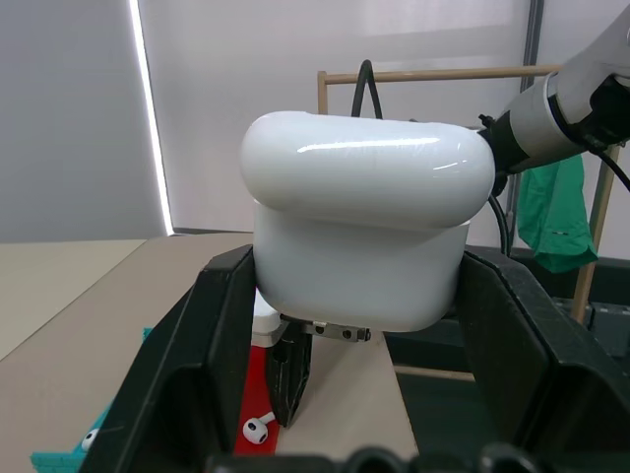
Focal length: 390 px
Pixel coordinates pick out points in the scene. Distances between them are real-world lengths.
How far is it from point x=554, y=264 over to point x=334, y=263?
about 0.865 m

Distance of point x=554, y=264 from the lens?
about 0.798 m

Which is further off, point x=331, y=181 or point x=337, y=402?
point x=337, y=402

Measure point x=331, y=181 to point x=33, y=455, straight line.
about 0.275 m

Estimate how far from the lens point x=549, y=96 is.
about 0.286 m

